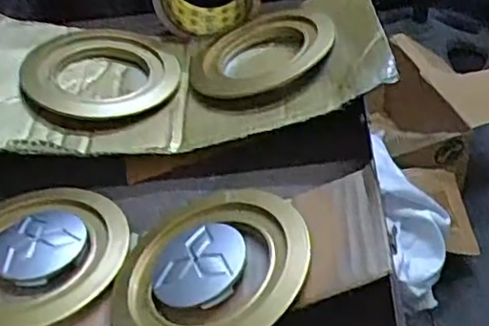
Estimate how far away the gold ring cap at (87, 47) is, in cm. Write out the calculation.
Edge pixels: (18, 74), (181, 74)
Actual size ≈ 12.8 cm
Size in pixels = 181 - 18 = 163 px
Focal length ≈ 630 px
Depth = focal length · actual size / size in pixels = 630 · 12.8 / 163 = 49.5 cm
